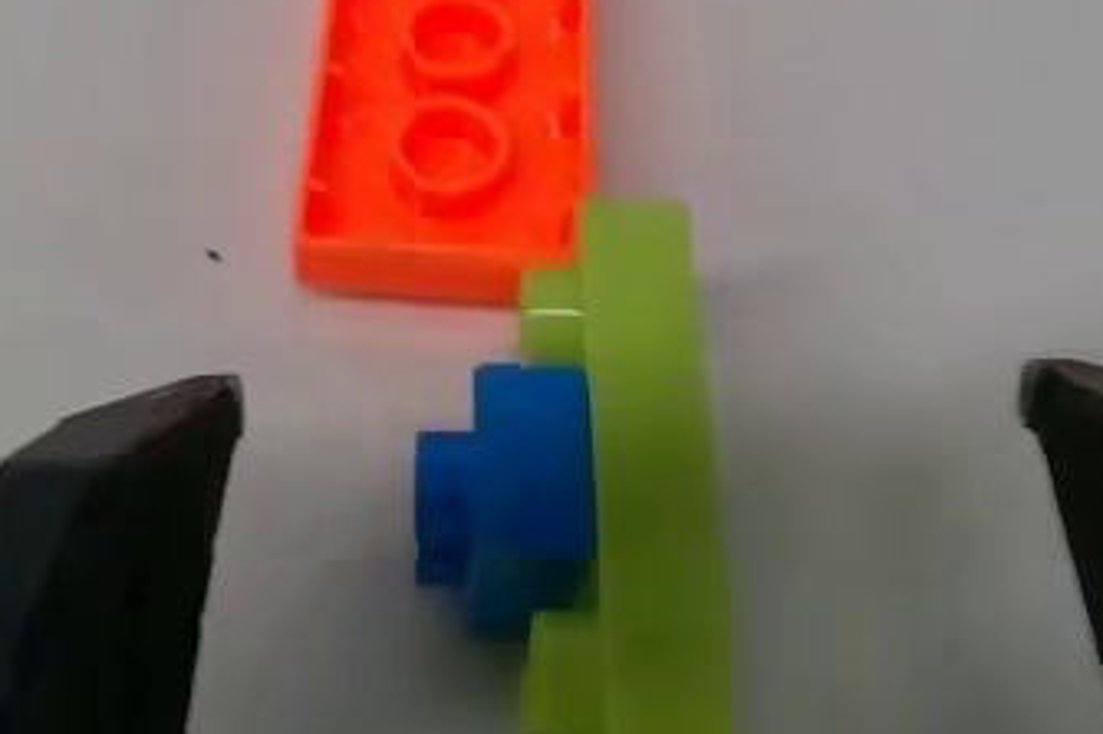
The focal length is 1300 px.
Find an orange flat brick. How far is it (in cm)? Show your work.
Location: (446, 64)
Edge pixels: (318, 53), (593, 82)
Apparent span = sqrt((593 - 318)^2 + (82 - 53)^2) = 277 px
Real span: about 3.3 cm
Distance from the camera = focal length * real span / apparent span = 1300 * 3.3 / 277 = 15.5 cm
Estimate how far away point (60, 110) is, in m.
0.159
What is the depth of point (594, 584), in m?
0.112
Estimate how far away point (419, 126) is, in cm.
14.8
